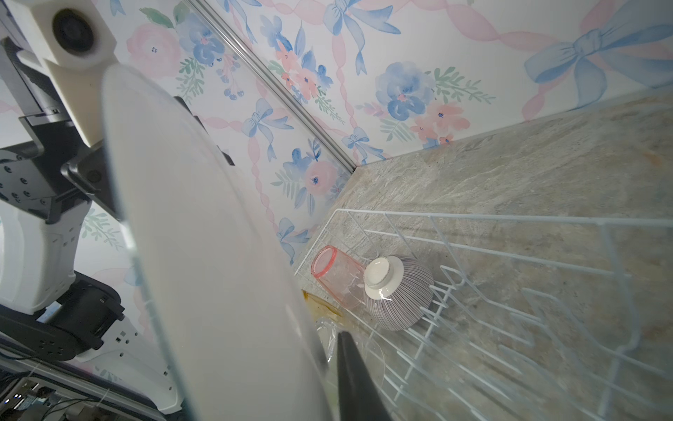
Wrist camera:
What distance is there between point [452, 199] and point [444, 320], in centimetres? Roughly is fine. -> approximately 22 centimetres
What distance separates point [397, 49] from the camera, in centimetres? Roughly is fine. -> approximately 49 centimetres
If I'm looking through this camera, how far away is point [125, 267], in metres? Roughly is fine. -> approximately 0.68 metres
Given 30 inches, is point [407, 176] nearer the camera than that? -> yes
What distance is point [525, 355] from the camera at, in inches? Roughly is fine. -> approximately 9 inches
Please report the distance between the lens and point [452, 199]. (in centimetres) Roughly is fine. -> approximately 44 centimetres
